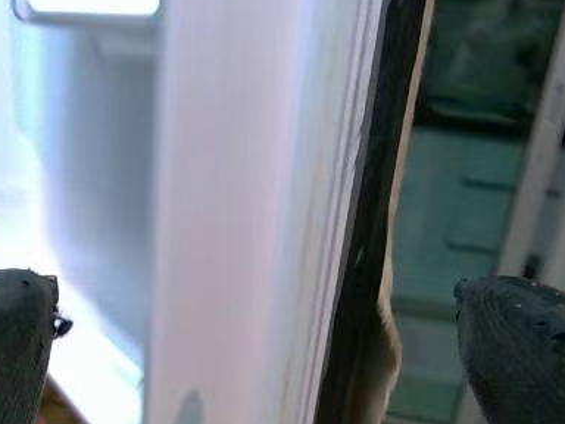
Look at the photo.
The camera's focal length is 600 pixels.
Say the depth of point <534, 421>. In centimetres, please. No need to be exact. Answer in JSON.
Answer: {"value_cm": 8}
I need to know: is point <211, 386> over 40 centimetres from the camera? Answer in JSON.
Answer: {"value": false}
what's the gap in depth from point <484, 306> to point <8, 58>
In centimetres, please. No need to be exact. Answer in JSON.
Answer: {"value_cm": 38}
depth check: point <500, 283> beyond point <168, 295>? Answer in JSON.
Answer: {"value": false}
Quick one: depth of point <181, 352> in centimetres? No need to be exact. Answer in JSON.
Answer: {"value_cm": 27}
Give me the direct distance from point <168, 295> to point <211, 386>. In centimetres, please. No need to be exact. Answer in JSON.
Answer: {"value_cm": 5}
